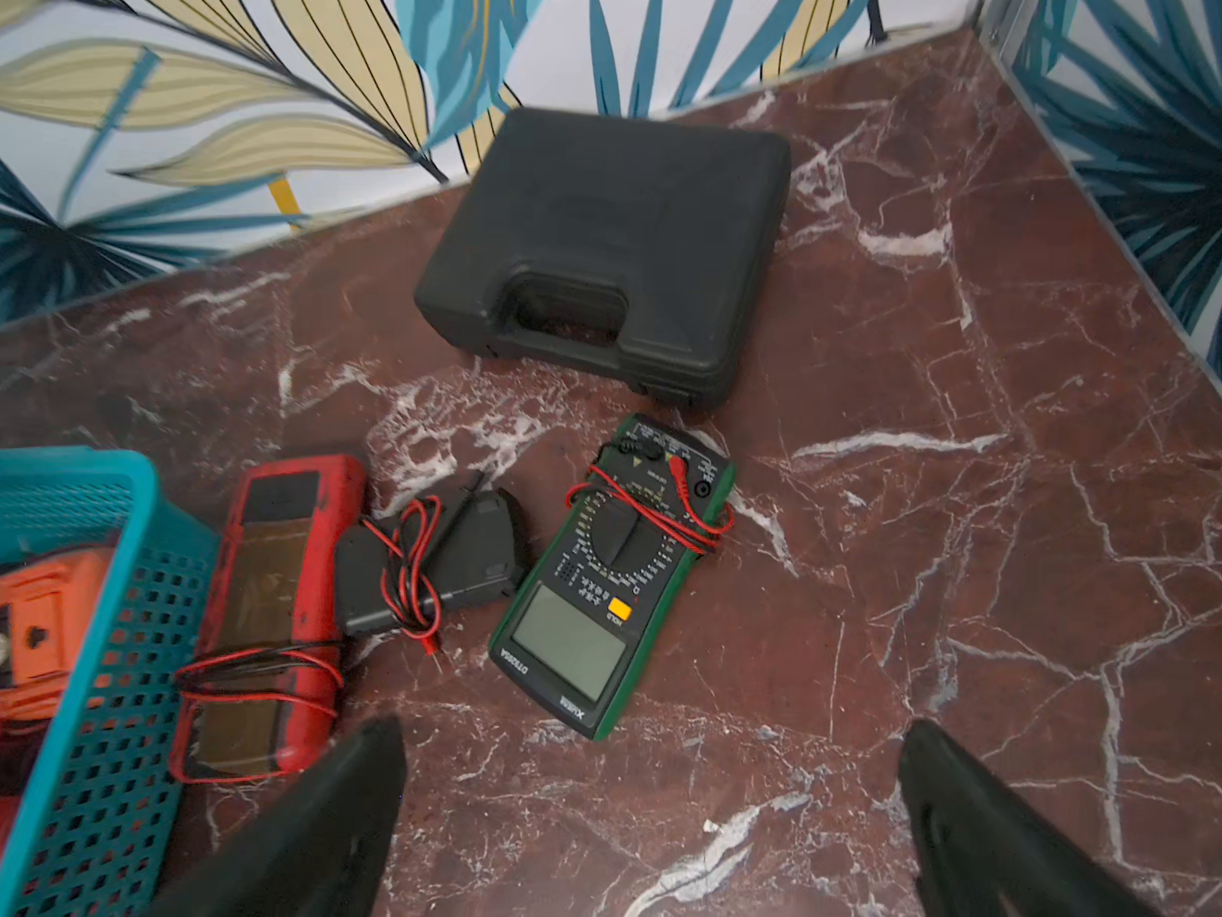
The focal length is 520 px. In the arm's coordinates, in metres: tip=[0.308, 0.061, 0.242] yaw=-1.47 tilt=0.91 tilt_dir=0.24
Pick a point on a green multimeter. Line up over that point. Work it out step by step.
Green multimeter: pixel (571, 644)
Spot straight below the gripper: (713, 722)
Gap right in the image ≈ -0.079 m
Gap up in the image ≈ 0.037 m
Image right, in the arm's axes = (cos(yaw), sin(yaw)) = (cos(-1.47), sin(-1.47)) = (0.101, -0.995)
Image up, in the arm's axes = (-sin(yaw), cos(yaw)) = (0.995, 0.101)
Move = gap right · image right + gap up · image up = -0.079 · (0.101, -0.995) + 0.037 · (0.995, 0.101) = (0.029, 0.082) m
New position = tip + move = (0.308, 0.061) + (0.029, 0.082) = (0.337, 0.143) m
Distance to move = √(0.029² + 0.082²) = 0.087 m
Already lined up (within 0.02 m)? 0.087 ≥ 0.02, so no
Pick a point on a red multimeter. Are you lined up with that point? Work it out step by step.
Red multimeter: pixel (260, 682)
Spot straight below the gripper: (713, 722)
Gap right in the image ≈ -0.265 m
Gap up in the image ≈ 0.016 m
Image right, in the arm's axes = (cos(yaw), sin(yaw)) = (cos(-1.47), sin(-1.47)) = (0.101, -0.995)
Image up, in the arm's axes = (-sin(yaw), cos(yaw)) = (0.995, 0.101)
Move = gap right · image right + gap up · image up = -0.265 · (0.101, -0.995) + 0.016 · (0.995, 0.101) = (-0.011, 0.265) m
New position = tip + move = (0.308, 0.061) + (-0.011, 0.265) = (0.297, 0.326) m
Distance to move = √((-0.011)² + 0.265²) = 0.265 m
Lined up (within 0.02 m)? 0.265 ≥ 0.02, so no
